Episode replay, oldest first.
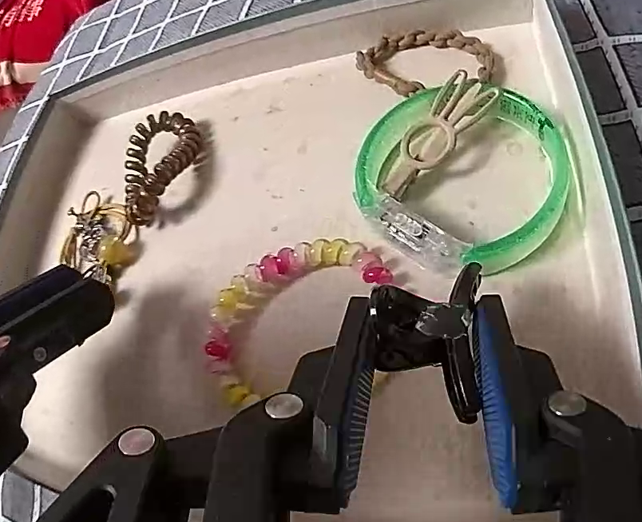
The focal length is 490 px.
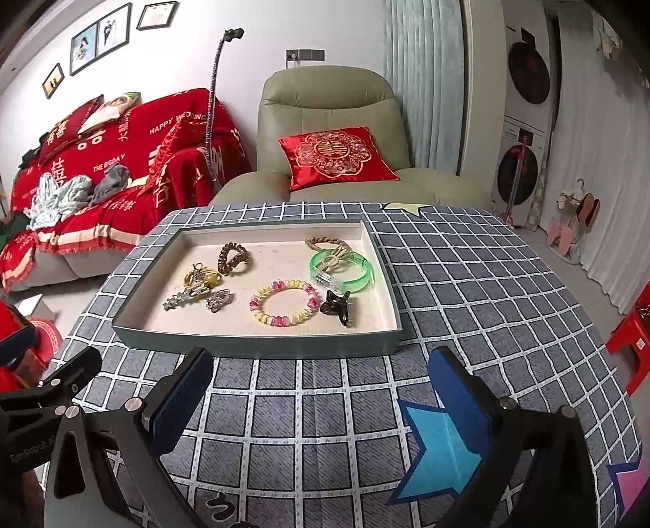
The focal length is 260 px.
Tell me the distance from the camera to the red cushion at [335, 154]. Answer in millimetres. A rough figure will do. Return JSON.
{"result_mm": 943}
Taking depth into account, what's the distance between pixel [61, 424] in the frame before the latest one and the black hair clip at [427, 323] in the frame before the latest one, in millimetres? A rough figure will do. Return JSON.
{"result_mm": 180}
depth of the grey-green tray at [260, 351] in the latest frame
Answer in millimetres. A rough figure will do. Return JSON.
{"result_mm": 207}
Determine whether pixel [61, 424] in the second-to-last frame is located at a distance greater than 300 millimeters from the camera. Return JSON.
{"result": false}
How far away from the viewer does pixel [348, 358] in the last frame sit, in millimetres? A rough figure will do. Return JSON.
{"result_mm": 216}
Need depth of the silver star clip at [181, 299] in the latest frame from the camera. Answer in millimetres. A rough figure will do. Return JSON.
{"result_mm": 262}
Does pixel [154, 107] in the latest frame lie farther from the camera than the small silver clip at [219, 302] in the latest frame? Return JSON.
{"result": true}
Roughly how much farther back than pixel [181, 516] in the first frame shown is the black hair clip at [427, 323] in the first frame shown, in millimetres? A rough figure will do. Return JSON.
{"result_mm": 46}
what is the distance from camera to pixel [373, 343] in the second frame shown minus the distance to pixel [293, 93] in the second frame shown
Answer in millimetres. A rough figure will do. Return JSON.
{"result_mm": -879}
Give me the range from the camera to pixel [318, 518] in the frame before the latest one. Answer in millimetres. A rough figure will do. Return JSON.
{"result_mm": 142}
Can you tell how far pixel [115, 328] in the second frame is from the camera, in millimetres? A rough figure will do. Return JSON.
{"result_mm": 192}
